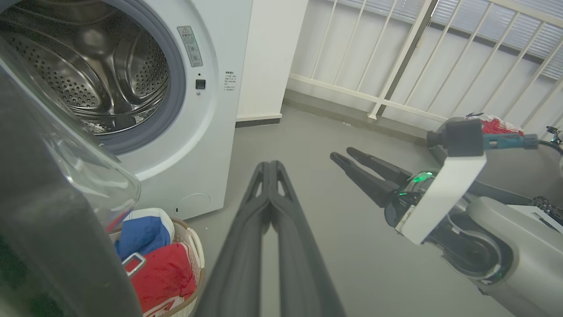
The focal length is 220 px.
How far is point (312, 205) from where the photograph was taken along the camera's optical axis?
92.8 centimetres

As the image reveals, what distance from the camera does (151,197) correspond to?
57.7 cm

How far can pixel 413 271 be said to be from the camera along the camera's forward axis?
0.748 meters

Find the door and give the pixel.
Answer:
[48, 229]

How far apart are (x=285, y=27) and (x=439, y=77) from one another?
4.236 feet

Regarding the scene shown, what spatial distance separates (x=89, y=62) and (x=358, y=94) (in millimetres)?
1751

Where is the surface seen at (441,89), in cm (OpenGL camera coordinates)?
(127.1, 49.2, -165.4)

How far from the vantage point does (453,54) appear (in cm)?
151.9

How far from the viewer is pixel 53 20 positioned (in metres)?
0.540

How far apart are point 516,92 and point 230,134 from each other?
2.120 metres

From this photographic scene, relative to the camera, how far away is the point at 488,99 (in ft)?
5.170

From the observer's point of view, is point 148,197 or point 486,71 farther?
point 486,71

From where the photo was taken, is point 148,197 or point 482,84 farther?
point 482,84

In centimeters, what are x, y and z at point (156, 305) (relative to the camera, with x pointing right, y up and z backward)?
(-26.3, -32.6, -44.4)

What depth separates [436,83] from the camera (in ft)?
5.401

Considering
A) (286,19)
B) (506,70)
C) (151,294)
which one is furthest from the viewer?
(506,70)

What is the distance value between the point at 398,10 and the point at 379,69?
41.6 cm

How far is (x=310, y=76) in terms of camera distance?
1902 millimetres
